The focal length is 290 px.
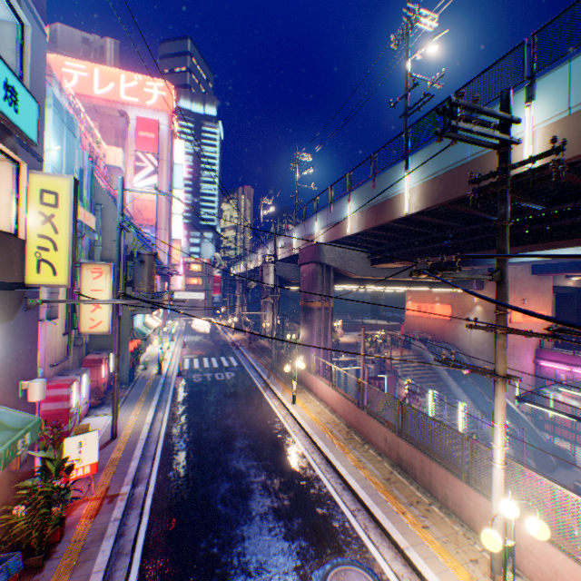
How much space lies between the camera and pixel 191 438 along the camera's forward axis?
11617 mm

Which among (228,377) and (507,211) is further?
(228,377)

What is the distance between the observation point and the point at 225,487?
28.8ft

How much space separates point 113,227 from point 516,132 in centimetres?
1941

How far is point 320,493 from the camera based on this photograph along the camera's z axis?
28.4ft

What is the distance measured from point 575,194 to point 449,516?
1105cm

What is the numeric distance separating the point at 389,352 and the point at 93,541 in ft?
77.3

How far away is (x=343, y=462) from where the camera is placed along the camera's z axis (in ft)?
32.4

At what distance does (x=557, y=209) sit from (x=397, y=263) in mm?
9624

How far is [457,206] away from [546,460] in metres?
20.1

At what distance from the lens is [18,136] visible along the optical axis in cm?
594

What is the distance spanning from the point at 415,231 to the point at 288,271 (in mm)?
19022

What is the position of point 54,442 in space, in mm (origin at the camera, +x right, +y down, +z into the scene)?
(-5533, 3558, 6797)

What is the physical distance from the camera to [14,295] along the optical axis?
5.92m

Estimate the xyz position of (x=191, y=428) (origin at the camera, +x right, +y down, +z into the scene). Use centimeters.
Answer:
(-429, 593, 1253)

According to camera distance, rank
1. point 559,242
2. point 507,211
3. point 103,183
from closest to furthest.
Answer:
point 507,211 < point 559,242 < point 103,183

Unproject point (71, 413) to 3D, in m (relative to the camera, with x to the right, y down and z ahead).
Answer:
(-8.48, 4.76, 11.23)

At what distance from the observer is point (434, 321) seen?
32.2 metres

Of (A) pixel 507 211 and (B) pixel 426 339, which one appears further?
(B) pixel 426 339

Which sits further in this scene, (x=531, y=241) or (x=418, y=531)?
(x=531, y=241)

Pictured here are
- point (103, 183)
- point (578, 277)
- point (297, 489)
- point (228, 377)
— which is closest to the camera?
point (297, 489)

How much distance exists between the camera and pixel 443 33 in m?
13.8

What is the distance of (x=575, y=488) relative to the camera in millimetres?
16719
